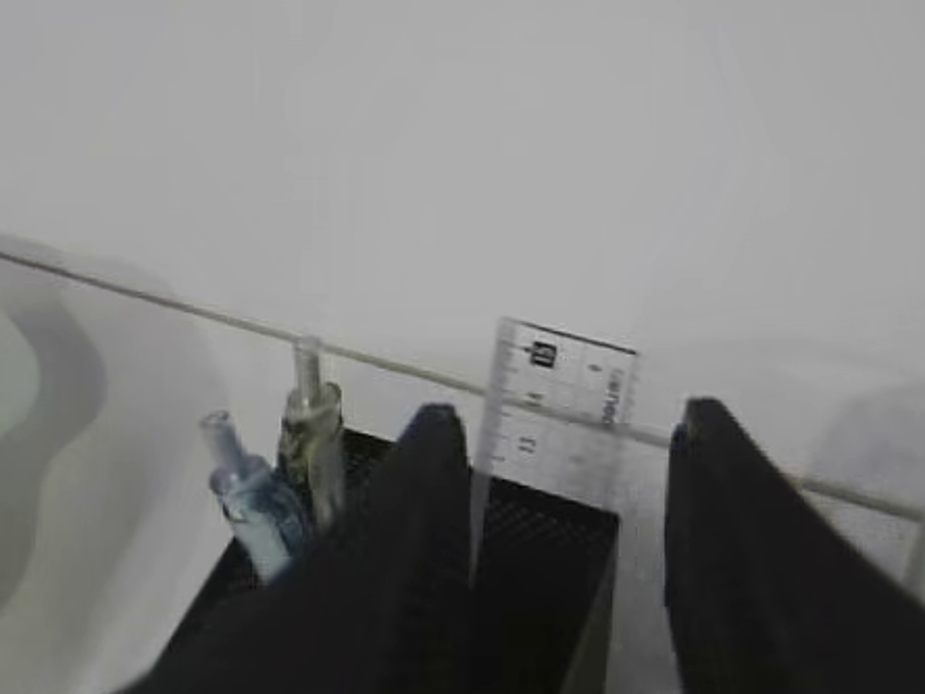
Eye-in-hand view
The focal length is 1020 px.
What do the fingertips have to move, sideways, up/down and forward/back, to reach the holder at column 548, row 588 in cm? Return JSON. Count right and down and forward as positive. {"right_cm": -0.2, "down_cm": 7.4, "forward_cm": 5.1}
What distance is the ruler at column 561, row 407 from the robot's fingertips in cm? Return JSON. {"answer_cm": 8.0}
